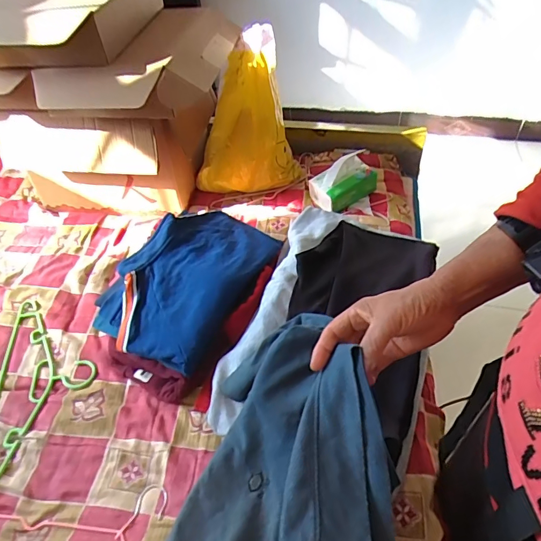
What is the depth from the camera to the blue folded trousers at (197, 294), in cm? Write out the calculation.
Opposite edges: (224, 213), (124, 354)
Physical size parallel to the image plane ≈ 32.8 cm
Size in the image = √((224 - 124)² + (354 - 213)²) = 173 px
Focal length ≈ 430 px
Distance from the camera = focal length × physical size / size in the image = 430 × 32.8 / 173 = 81.5 cm
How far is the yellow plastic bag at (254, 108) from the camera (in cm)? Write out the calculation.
Opposite edges: (249, 27), (281, 187)
Physical size parallel to the image plane ≈ 39.4 cm
Size in the image = √((281 - 249)² + (187 - 27)²) = 163 px
Distance from the camera = focal length × physical size / size in the image = 430 × 39.4 / 163 = 103.9 cm
